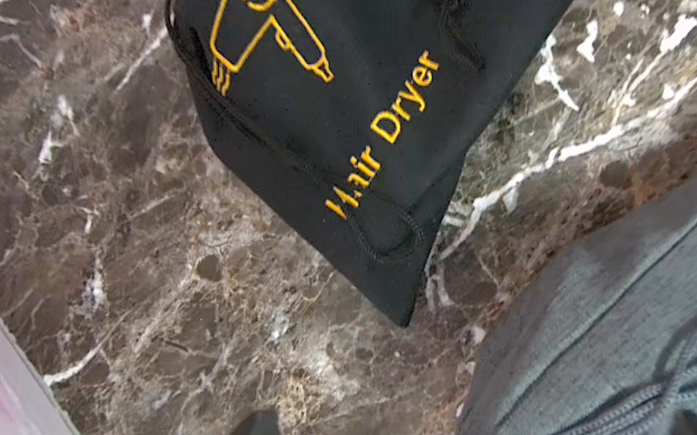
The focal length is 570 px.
<question>Who's farther from the camera here, the spot at pixel (669, 50) or the grey bag at (642, 365)? Reply in plain English.</question>
<answer>Between the spot at pixel (669, 50) and the grey bag at (642, 365), the one lying at greater depth is the spot at pixel (669, 50).</answer>
<question>distance camera the spot at pixel (407, 124)
Reply in plain English.</question>
<answer>The z-distance from the camera to the spot at pixel (407, 124) is 26.2 cm.</answer>
<question>Straight-line distance, the spot at pixel (485, 209) to the grey bag at (642, 365)? Reply in plain English.</question>
<answer>The distance from the spot at pixel (485, 209) to the grey bag at (642, 365) is 13.4 cm.</answer>
